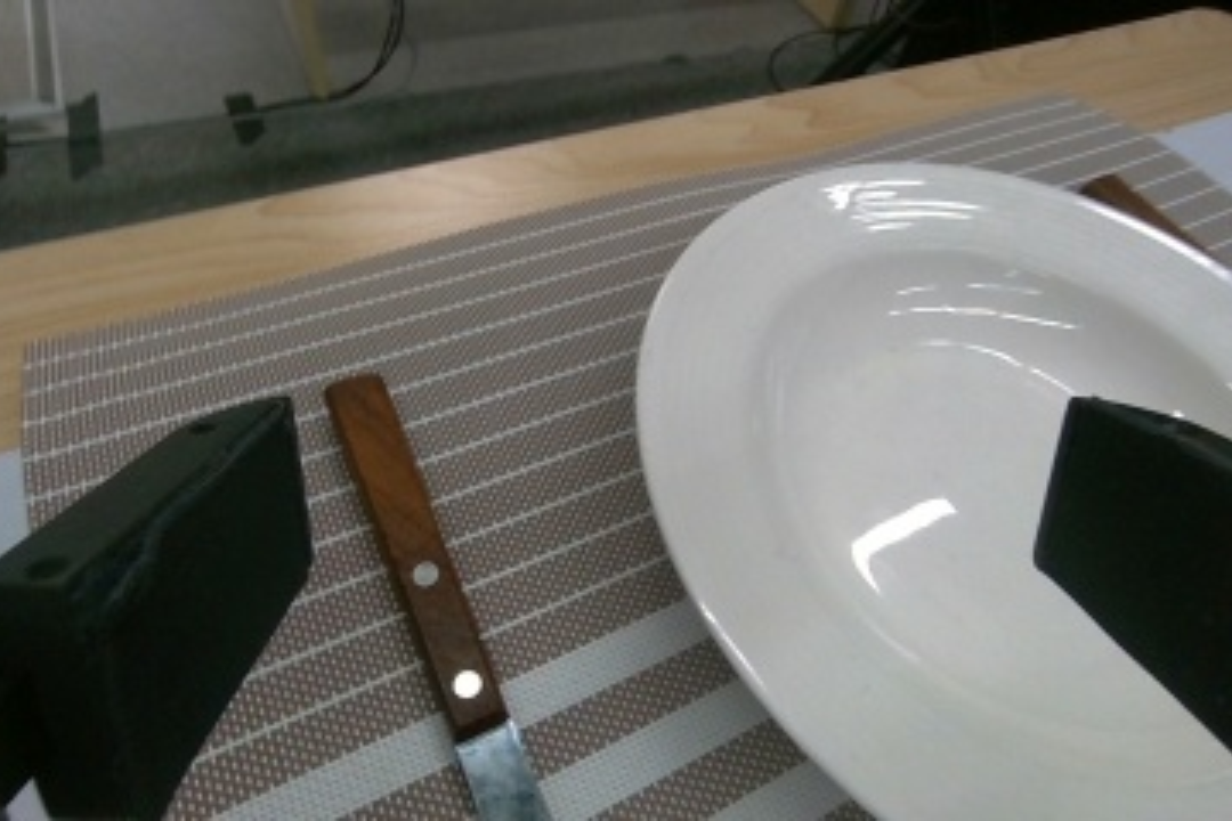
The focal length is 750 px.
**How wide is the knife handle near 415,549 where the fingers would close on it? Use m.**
~0.013 metres

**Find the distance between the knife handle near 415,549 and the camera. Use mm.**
~177 millimetres

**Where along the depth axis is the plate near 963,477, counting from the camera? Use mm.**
~213 millimetres

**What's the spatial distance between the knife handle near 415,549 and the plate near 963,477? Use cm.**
~15.4 centimetres

